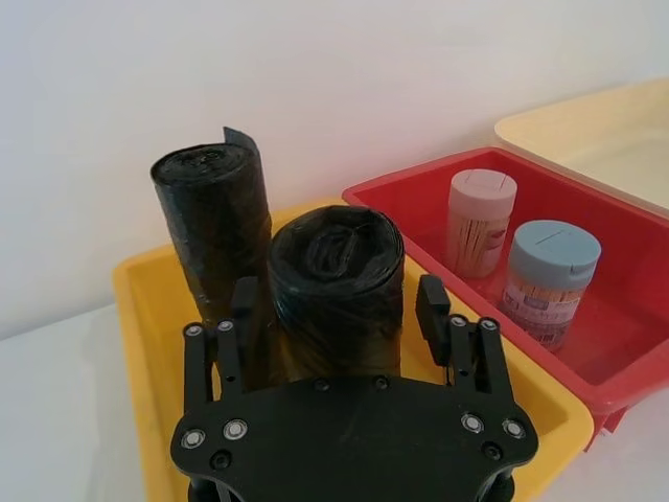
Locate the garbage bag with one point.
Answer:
(337, 275)

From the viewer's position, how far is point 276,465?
4.04 inches

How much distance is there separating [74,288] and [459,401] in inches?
13.87

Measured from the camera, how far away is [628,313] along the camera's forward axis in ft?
1.10

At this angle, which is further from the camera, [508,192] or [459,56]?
[459,56]

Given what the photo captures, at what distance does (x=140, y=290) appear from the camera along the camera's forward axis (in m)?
0.30

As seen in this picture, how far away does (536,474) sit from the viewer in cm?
17.0

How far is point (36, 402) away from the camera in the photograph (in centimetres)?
29.4

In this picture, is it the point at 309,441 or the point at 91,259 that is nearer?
the point at 309,441

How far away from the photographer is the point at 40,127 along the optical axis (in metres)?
0.28

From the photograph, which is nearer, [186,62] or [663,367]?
[663,367]

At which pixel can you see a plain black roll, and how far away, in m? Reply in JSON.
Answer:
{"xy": [209, 224], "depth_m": 0.189}

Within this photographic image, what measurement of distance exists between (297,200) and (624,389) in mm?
301

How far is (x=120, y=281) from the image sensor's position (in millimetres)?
289

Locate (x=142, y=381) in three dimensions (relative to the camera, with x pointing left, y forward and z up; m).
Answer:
(0.101, 0.215, -0.068)

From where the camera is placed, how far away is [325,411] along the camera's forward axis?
4.54 inches

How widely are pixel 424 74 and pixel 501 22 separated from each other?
105mm

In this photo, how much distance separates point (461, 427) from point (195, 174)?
0.481 feet

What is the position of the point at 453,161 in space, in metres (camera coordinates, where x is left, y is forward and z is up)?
(-0.123, 0.421, 0.093)
